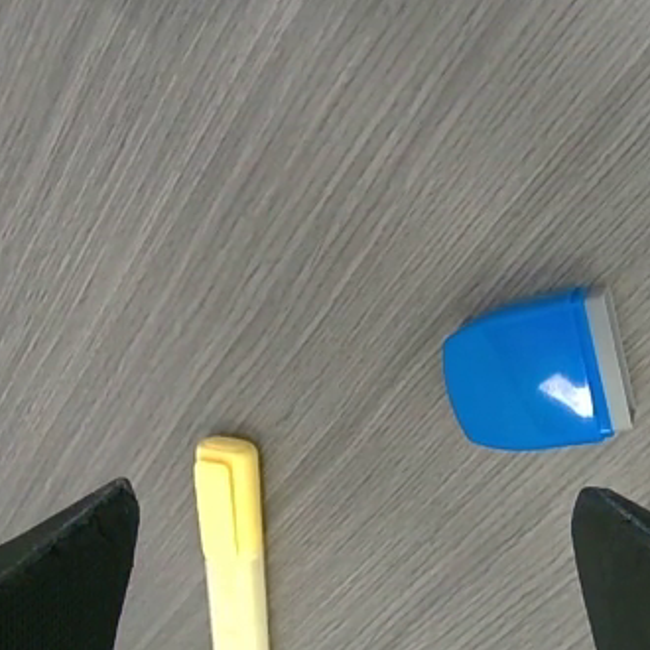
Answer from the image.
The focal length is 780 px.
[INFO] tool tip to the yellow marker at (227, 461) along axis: 0.079m
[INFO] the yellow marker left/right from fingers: Left 0.050m
